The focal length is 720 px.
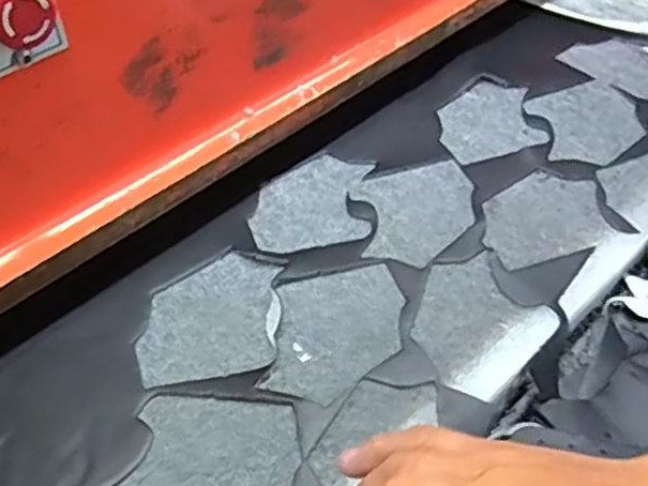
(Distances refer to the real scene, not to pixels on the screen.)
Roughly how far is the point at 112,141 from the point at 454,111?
0.355m

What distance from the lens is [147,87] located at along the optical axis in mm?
505

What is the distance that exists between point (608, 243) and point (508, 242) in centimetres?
8.5

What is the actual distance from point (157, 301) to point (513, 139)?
371 millimetres

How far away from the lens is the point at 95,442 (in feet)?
1.517

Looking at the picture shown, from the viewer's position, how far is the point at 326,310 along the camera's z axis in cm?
54.8

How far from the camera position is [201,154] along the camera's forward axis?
0.558m

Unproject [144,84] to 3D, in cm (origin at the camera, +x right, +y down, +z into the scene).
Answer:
(-12.7, -11.2, 50.3)

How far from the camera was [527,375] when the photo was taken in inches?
19.95

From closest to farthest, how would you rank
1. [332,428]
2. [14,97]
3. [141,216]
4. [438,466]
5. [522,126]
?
[438,466] → [14,97] → [332,428] → [141,216] → [522,126]

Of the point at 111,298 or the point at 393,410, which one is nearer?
the point at 393,410

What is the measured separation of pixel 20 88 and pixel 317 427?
0.287 metres

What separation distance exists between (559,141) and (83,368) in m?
0.477

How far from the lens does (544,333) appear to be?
1.759ft

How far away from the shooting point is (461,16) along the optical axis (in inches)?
28.88

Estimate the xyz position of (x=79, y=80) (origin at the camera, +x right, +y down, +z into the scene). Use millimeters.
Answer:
(-159, -106, 462)

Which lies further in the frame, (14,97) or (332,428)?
(332,428)

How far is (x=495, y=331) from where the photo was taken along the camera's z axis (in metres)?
0.538

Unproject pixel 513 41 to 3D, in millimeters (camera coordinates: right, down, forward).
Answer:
(210, -224, 810)

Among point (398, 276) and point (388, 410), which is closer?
point (388, 410)

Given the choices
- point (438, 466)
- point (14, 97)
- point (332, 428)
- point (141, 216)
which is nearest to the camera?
point (438, 466)

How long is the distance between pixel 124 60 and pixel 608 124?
0.473 meters

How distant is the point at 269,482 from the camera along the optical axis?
452mm
